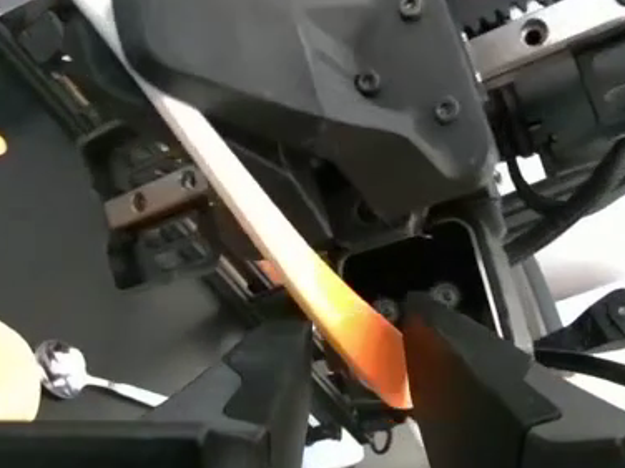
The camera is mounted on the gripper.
Prompt: Which is closest to the camera between pixel column 418, row 90 and pixel column 87, row 110?
Response: pixel column 418, row 90

Prompt: What's the straight distance from pixel column 344, row 140 over to pixel column 87, row 110? Answer in centimeters.
Response: roughly 45.4 centimeters

Prompt: Give me the range from the camera to pixel column 364, row 317. Answer in centimeters.
Response: roughly 10.5 centimeters

